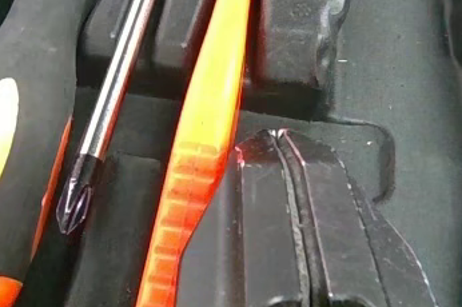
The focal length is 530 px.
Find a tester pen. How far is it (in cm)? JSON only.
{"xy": [195, 186], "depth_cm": 9.1}
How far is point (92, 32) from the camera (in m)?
0.115
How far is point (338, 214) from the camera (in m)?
0.087
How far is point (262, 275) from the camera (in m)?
0.066
